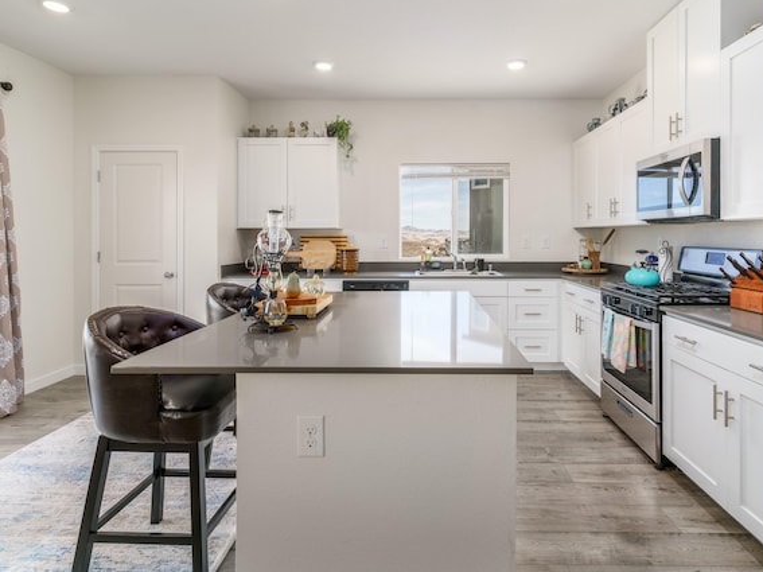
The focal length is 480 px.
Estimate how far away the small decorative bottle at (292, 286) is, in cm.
223.8
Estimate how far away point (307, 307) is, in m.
2.154
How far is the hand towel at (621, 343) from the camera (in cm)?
289.1
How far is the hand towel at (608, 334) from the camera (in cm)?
317.0
